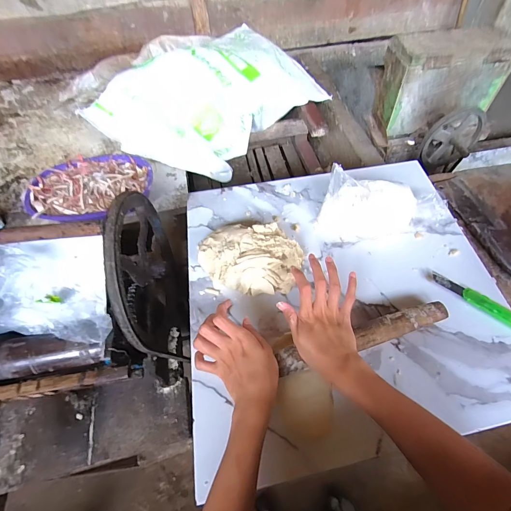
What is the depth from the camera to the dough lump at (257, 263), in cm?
49.1
